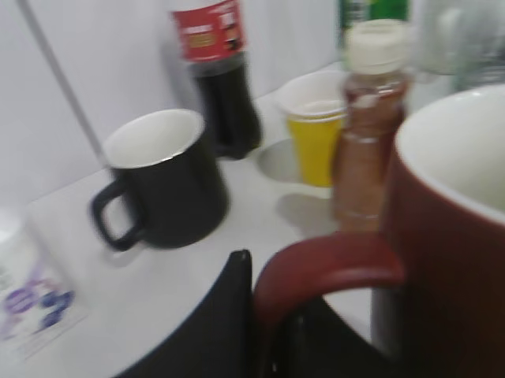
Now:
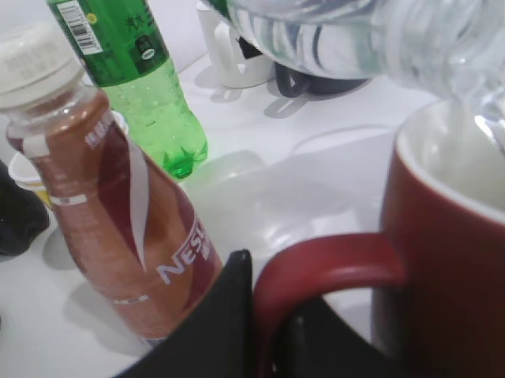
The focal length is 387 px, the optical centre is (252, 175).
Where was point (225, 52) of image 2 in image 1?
[441, 39]
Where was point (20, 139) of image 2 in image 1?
[355, 94]
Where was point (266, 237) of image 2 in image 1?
hidden
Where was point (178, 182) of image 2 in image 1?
hidden
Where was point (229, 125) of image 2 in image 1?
[422, 106]
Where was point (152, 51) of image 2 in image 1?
hidden
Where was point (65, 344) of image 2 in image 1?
[278, 229]
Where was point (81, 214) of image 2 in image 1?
[365, 150]
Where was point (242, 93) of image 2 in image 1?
[438, 78]
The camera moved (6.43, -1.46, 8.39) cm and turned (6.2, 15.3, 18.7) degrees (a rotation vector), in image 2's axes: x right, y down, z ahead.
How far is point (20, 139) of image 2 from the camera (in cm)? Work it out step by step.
Match in image 1: (355, 94)
Lens distortion: small
Without the rotation = (355, 94) rotated by (-6.2, -15.3, -18.7) degrees = (227, 127)
Shift in x = 227 - 20 = 207 px
Pixels from centre = 227 - 252 = -25 px
Depth = (focal length * move right - pixels from centre * move ahead) / shift = (387 * 6.43 - (-25) * 8.39) / 207 = (2488.41 - (-209.75)) / 207 = 2698.16 / 207 = 13.0 cm
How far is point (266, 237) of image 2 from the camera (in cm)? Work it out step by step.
Match in image 1: hidden, so can't triangulate
Estimated depth ≈ 24.8 cm
